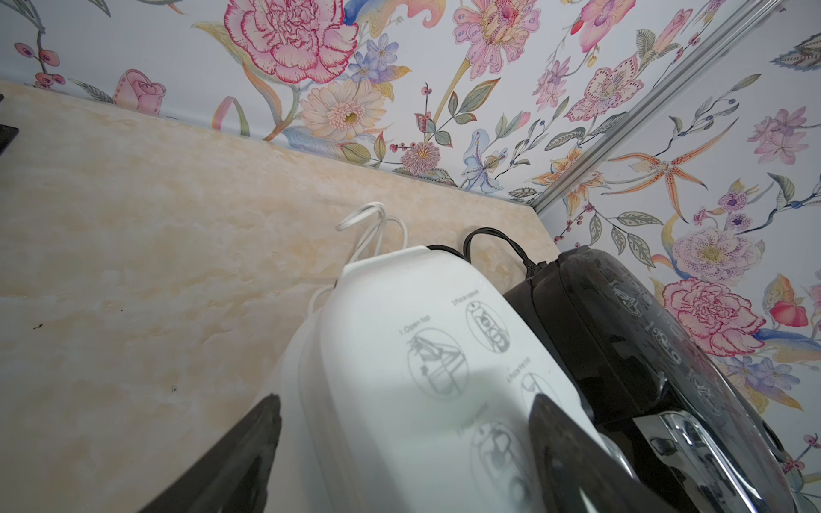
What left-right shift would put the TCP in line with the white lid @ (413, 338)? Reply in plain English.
The side-to-side move that centers the gripper on the white lid @ (413, 338) is 0.2 centimetres right.
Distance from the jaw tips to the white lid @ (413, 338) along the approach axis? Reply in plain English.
Counting only the direction the gripper points, the white lid @ (413, 338) is ahead of the jaw tips by 1.0 centimetres.
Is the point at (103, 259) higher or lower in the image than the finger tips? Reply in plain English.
The point at (103, 259) is higher in the image.
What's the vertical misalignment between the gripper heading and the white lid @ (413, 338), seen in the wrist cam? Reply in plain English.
In the end effector frame, the vertical misalignment between the approach axis and the white lid @ (413, 338) is 2.1 centimetres up.
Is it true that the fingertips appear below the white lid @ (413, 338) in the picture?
Yes.
